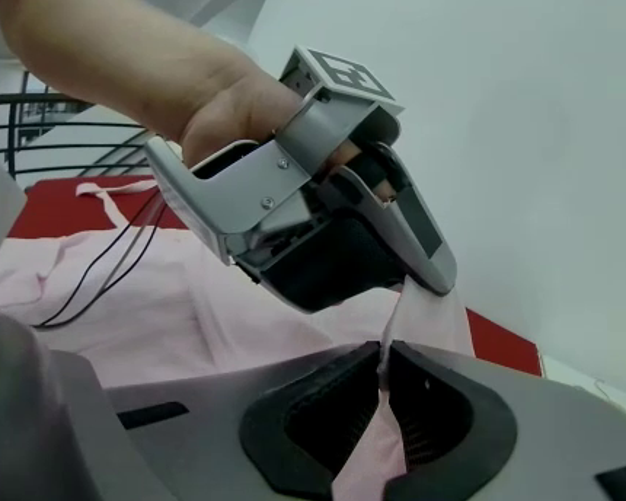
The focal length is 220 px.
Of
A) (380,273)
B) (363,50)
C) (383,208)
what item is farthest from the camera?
(363,50)

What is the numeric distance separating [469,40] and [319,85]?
548 mm

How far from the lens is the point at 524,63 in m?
0.219

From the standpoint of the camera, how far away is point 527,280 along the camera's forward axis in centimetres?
30.4

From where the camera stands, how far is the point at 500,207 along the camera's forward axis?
0.328m

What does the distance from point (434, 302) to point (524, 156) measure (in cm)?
41.6

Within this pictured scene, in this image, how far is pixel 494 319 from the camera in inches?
14.31

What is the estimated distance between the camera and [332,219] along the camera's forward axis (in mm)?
132

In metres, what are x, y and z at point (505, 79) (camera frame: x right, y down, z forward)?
(0.369, -0.364, 0.260)

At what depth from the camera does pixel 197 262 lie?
363 millimetres

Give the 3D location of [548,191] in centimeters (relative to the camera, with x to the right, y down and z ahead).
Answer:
(43.3, -11.1, 25.2)

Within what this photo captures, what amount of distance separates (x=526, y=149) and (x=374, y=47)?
1.628 ft

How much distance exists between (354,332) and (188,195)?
274 mm

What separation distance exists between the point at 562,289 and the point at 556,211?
0.531 feet

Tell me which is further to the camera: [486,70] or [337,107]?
[486,70]

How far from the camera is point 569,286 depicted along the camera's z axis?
0.784 feet

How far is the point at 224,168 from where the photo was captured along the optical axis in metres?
0.101

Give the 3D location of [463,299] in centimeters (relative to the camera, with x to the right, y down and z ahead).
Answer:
(32.9, 11.7, 41.1)

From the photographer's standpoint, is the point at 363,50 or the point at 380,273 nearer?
the point at 380,273

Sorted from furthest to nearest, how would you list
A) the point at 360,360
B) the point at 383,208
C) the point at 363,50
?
the point at 363,50
the point at 383,208
the point at 360,360

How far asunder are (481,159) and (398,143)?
20.4 cm

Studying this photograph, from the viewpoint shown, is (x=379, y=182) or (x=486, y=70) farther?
(x=486, y=70)

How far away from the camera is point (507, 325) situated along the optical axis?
0.343 m
